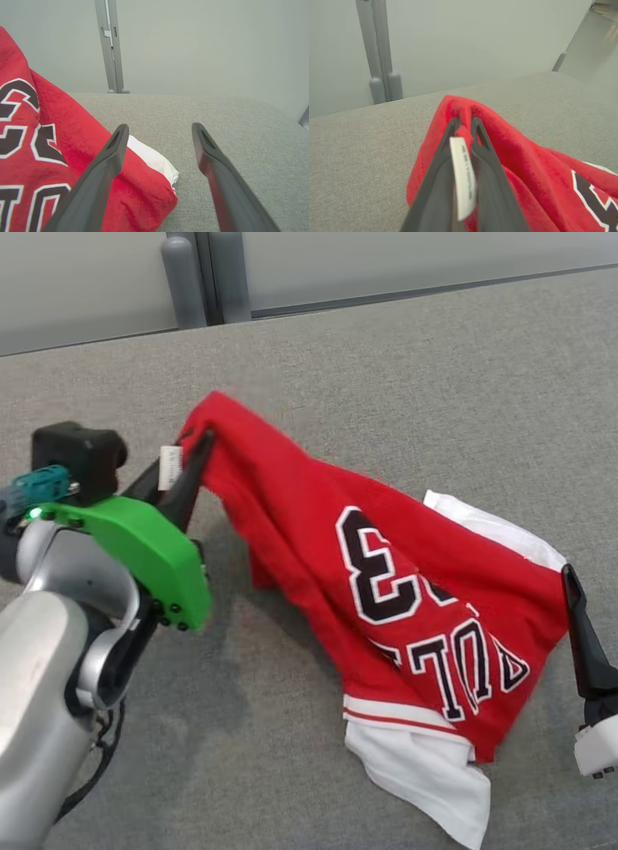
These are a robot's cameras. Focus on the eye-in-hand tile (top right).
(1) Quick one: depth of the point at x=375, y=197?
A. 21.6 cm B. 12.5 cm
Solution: A
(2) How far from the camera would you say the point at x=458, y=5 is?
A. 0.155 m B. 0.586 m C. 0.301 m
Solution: B
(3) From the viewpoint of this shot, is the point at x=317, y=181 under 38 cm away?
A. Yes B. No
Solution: A
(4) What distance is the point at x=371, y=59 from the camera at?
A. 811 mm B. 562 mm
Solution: B
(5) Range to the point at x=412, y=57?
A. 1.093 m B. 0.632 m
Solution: B
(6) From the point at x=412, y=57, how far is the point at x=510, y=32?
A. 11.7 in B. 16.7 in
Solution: B
